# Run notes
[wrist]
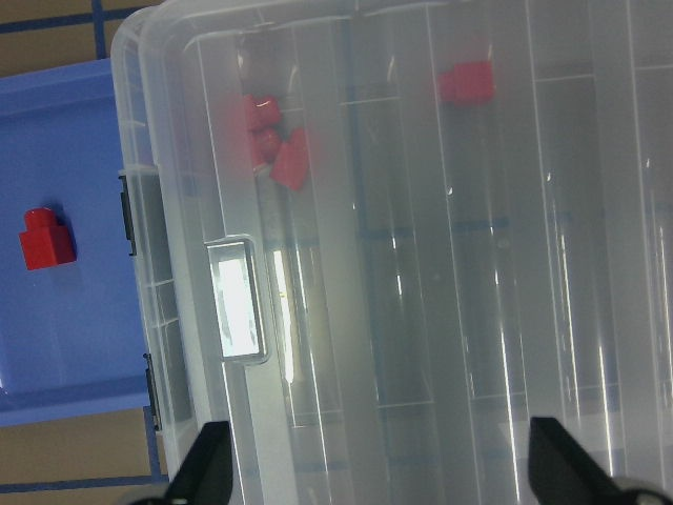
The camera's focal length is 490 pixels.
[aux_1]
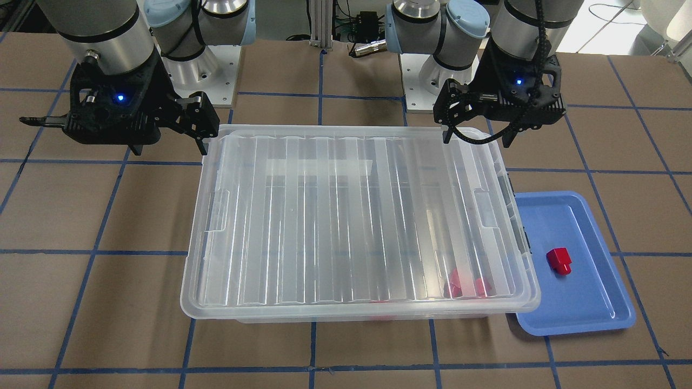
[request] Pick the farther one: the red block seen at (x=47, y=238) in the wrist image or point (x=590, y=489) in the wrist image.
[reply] the red block seen at (x=47, y=238) in the wrist image
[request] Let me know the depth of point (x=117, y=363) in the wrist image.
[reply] 0.499 m
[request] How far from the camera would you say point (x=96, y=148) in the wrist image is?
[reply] 0.483 m
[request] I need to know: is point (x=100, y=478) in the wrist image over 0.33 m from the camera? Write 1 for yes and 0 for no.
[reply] 1
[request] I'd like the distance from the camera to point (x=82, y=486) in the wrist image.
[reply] 0.512 m
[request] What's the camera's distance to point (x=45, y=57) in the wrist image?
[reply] 0.476 m
